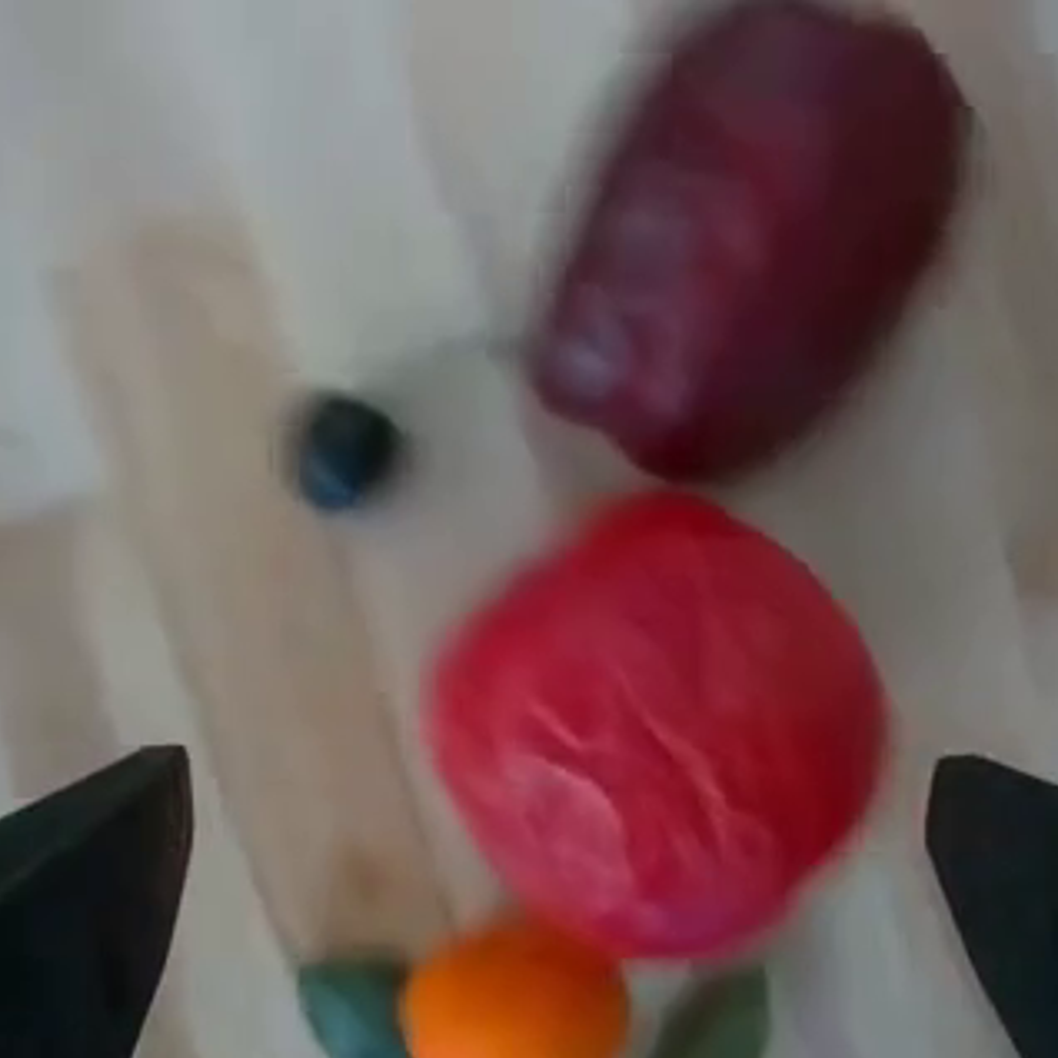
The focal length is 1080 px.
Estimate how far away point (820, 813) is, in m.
0.164
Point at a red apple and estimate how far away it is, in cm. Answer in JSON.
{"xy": [660, 716], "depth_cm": 16.3}
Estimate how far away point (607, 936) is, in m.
0.171
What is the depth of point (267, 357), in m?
0.228
